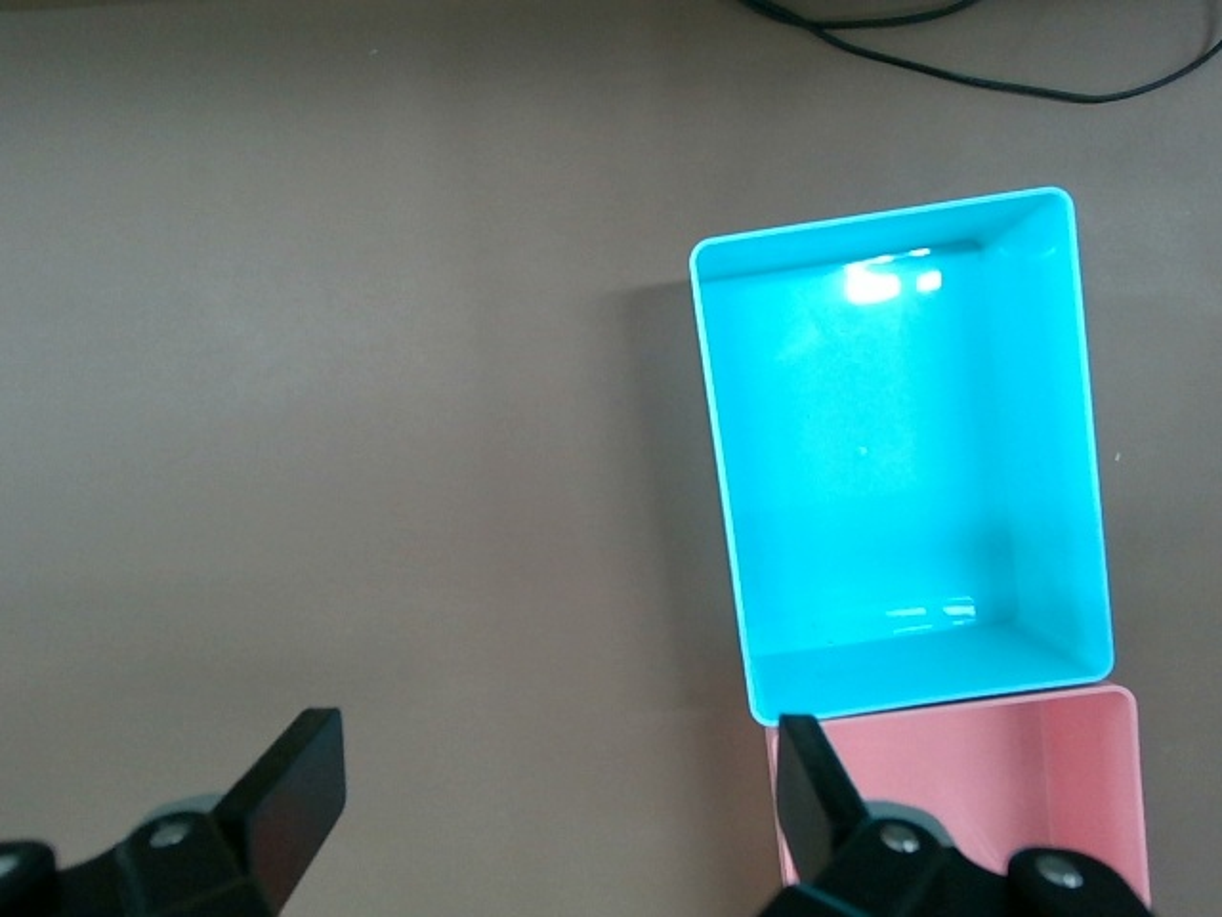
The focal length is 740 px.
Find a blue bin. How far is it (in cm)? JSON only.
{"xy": [898, 377], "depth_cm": 56.3}
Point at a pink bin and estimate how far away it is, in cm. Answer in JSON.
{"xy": [1020, 772], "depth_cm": 57.8}
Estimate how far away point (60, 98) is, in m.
0.561
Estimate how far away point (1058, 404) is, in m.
0.488
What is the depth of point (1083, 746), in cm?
53.3
